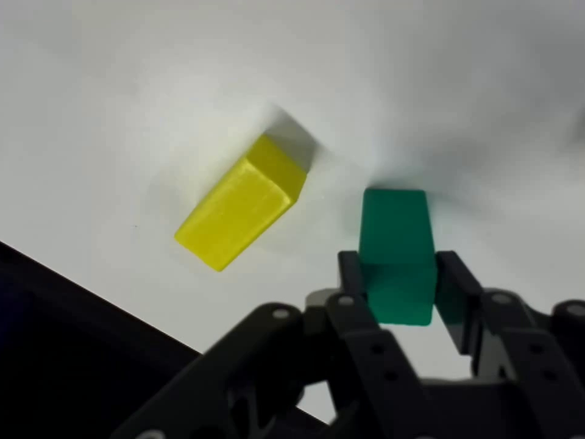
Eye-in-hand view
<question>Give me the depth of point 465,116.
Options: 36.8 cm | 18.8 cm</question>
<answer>18.8 cm</answer>
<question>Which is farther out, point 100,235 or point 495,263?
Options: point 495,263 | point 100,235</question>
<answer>point 100,235</answer>
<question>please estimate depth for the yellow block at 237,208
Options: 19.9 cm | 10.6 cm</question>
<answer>19.9 cm</answer>
